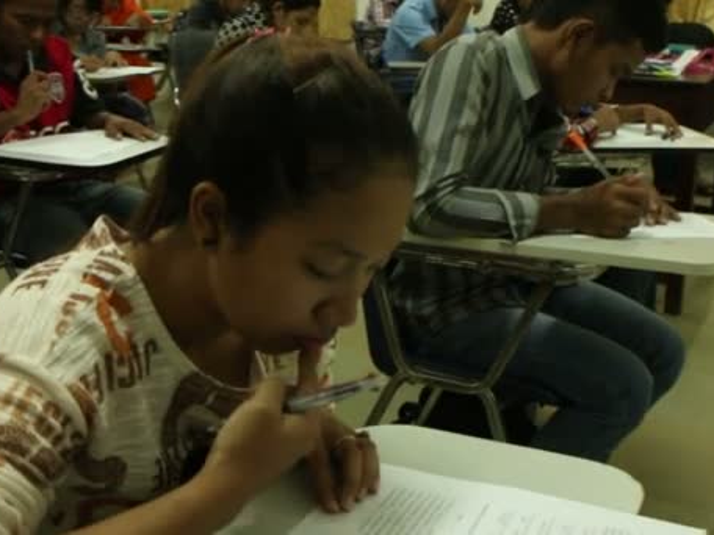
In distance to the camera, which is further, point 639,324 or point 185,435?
point 639,324

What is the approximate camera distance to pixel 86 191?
7.83ft

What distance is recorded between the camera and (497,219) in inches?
57.7

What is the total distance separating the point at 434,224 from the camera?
1489 mm

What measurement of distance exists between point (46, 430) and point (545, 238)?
967mm

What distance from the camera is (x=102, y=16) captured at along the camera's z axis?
5.03m

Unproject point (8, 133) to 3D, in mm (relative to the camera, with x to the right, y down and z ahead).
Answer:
(-847, -326, 2301)

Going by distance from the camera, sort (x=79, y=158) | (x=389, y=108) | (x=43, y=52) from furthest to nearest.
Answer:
(x=43, y=52), (x=79, y=158), (x=389, y=108)

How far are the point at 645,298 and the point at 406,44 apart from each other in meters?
2.20

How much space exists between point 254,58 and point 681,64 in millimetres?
2753

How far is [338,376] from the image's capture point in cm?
259

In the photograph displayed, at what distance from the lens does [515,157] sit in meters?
1.66

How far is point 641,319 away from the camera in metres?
1.71

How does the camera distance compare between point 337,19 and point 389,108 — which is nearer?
point 389,108

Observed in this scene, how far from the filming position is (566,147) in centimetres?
223

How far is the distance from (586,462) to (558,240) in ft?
1.96

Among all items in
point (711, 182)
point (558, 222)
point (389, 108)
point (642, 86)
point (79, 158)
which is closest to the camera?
point (389, 108)

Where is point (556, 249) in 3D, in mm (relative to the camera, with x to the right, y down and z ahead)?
(301, -27, 1404)

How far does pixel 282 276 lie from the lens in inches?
29.1

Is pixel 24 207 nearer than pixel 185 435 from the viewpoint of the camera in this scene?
No

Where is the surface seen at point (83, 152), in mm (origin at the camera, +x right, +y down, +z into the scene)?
(-620, -261, 2141)

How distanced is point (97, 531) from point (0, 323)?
169 millimetres

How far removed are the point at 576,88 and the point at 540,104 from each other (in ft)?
0.22
